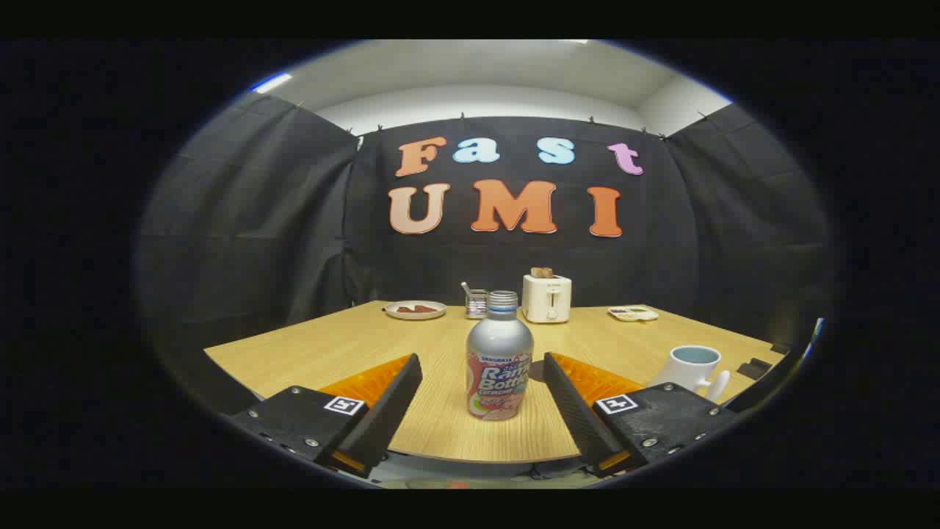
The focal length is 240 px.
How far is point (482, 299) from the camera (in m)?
0.692
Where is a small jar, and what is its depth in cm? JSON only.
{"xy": [476, 303], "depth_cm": 69.0}
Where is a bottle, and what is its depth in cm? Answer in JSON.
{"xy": [499, 358], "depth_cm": 20.0}
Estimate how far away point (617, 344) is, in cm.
42.0
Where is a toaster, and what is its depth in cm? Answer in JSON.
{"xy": [547, 297], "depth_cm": 62.3}
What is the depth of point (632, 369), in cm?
29.8
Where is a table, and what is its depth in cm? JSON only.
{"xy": [352, 345], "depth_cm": 43.5}
